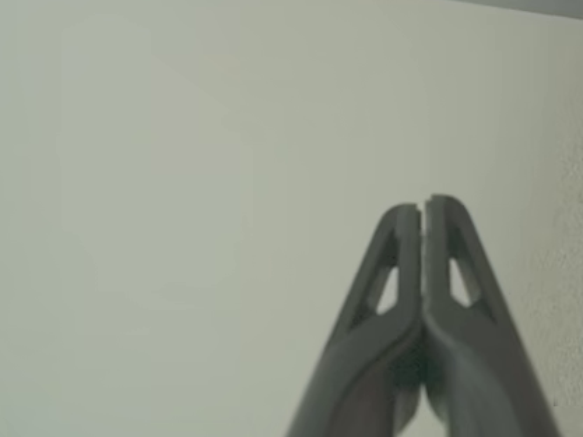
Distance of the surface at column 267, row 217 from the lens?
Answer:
Approximately 808 millimeters.
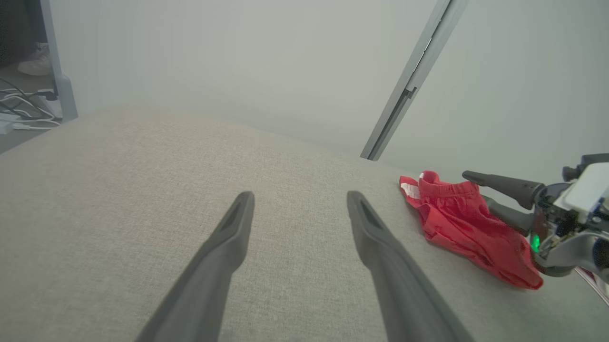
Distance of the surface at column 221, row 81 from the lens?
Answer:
Approximately 647 millimeters.
